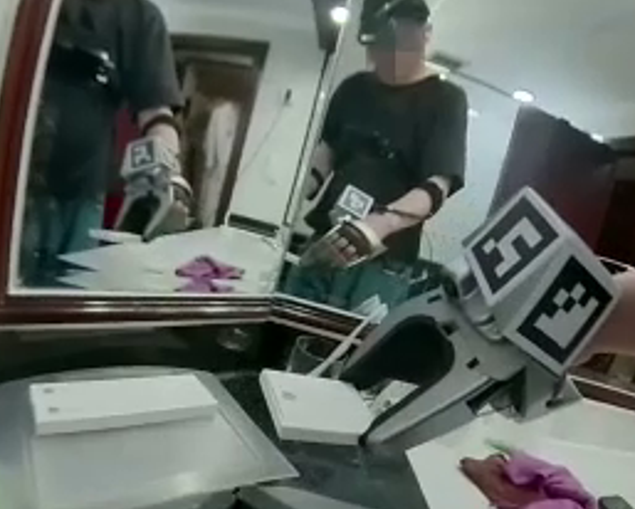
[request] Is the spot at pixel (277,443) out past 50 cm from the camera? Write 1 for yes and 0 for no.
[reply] 0
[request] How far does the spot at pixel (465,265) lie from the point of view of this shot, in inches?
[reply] 10.2 in
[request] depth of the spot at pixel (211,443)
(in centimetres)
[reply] 32.3 cm
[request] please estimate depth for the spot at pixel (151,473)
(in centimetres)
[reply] 25.9 cm
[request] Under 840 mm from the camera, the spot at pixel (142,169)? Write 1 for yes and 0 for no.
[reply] 1
